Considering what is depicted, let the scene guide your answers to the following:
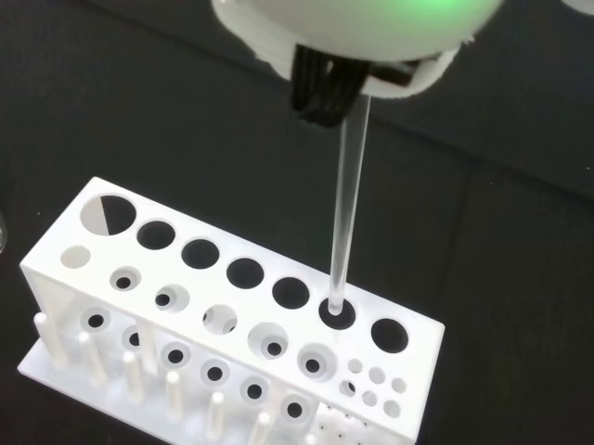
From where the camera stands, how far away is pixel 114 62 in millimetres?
546

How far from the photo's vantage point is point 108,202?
17.98 inches

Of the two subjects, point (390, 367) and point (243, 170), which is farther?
point (243, 170)

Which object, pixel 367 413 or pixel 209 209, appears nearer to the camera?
pixel 367 413

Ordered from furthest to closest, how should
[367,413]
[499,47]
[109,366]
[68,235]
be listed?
[499,47], [109,366], [68,235], [367,413]

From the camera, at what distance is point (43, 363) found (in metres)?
0.373

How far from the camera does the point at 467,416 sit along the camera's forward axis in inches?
15.83

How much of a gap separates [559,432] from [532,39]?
468 mm

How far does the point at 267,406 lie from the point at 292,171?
0.225 meters

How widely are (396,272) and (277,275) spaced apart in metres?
0.154

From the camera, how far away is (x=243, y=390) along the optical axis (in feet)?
1.257

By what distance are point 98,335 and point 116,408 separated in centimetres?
5.3

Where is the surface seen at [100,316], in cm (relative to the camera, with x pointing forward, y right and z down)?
(40.4, -14.1, 6.6)

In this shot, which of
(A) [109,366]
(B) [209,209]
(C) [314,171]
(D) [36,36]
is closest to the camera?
(A) [109,366]

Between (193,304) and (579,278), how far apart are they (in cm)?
34.2

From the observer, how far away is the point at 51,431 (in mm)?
354

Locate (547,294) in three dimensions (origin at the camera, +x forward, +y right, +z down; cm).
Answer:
(47.2, 20.4, 5.9)

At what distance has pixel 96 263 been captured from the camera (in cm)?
32.4

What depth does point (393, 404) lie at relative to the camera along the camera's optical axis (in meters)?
0.304

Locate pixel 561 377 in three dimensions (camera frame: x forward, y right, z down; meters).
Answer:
(0.431, 0.197, 0.117)

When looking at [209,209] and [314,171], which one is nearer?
[209,209]

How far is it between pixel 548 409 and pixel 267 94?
0.365 metres

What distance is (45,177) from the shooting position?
46.0cm
